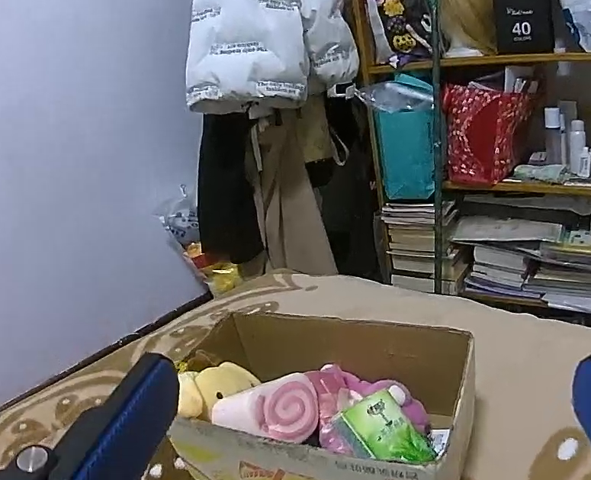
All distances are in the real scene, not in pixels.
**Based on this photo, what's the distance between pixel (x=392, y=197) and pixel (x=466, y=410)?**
97.4 centimeters

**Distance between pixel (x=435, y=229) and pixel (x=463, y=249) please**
15.6 centimeters

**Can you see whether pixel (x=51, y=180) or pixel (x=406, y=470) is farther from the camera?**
Pixel (x=51, y=180)

